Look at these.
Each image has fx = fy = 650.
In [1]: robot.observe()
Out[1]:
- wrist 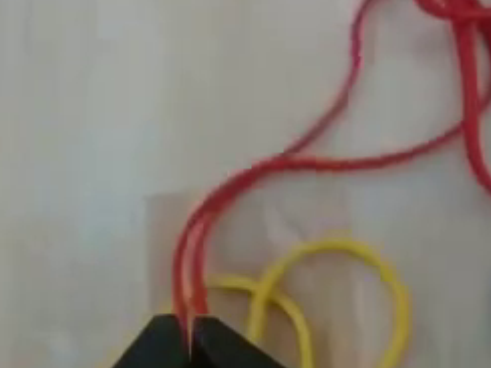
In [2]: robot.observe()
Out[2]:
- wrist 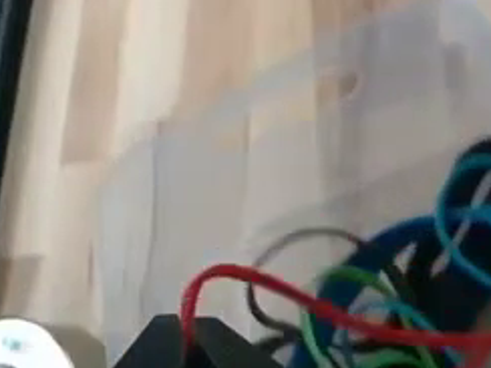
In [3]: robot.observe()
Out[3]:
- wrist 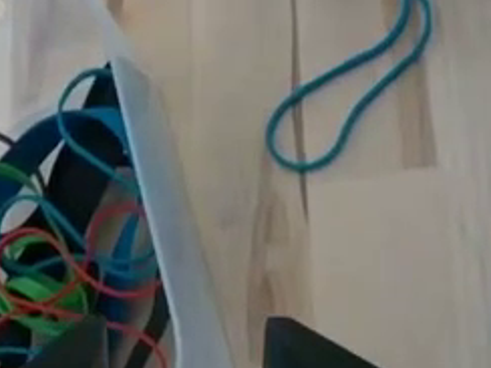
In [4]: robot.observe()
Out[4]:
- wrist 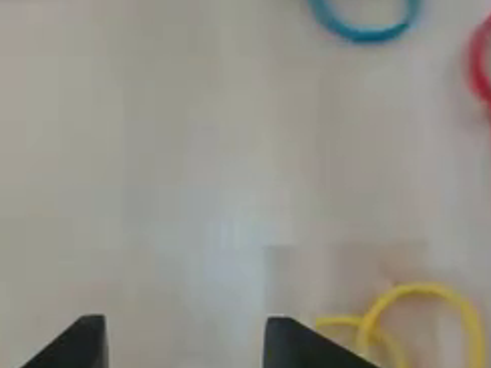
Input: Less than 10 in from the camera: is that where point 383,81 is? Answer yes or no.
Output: Yes
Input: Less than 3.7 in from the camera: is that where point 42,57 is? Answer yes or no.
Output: No
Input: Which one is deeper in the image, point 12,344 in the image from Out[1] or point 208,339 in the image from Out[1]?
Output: Point 12,344 in the image from Out[1]
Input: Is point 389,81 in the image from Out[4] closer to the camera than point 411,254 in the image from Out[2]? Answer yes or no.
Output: Yes
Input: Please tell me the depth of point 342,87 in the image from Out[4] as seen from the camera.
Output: ~7.6 in
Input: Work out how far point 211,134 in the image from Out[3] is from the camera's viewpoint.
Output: ~10.4 in
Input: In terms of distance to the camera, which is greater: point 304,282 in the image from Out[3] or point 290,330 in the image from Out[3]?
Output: Point 304,282 in the image from Out[3]
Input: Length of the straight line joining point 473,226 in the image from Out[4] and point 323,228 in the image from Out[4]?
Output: ~1.6 in
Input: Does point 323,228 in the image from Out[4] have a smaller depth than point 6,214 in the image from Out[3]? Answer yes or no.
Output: Yes
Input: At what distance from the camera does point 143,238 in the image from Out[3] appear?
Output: ~9.5 in
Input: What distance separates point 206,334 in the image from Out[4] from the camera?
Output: ~6.8 in
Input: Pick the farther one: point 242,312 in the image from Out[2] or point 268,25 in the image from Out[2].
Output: Point 268,25 in the image from Out[2]
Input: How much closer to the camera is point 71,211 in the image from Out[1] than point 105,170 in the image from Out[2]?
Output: 8.7 in
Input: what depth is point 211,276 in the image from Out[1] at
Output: ~5.5 in
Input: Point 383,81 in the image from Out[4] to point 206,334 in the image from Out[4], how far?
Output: ~3.4 in
